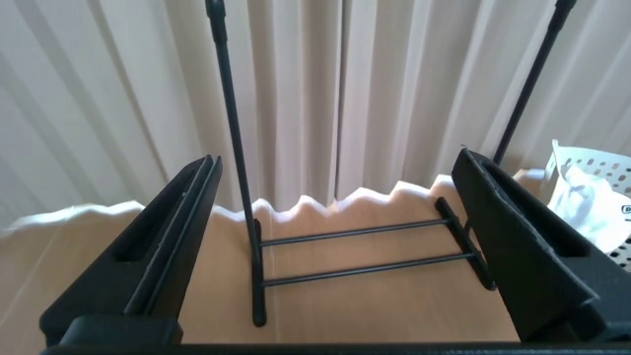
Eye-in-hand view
What depth would a depth sensor at the camera report for the spot at pixel <465, 117>?
Answer:
1.219 metres
Is the spot at pixel <122, 28> more in the foreground than the spot at pixel <270, 138>?
Answer:
Yep
what's the real distance the spot at pixel <254, 317> to the spot at pixel <270, 138>
Answer:
0.579 metres
For the spot at pixel <376, 230> and the spot at pixel <254, 317>, whose distance to the camera is larger?
Answer:
The spot at pixel <376, 230>
At what distance from the camera does the spot at pixel <446, 82> appear?
Answer:
1.097 metres
Estimate the true distance between the spot at pixel <122, 28> and the spot at pixel <446, 82>.
Answer:
0.989 metres
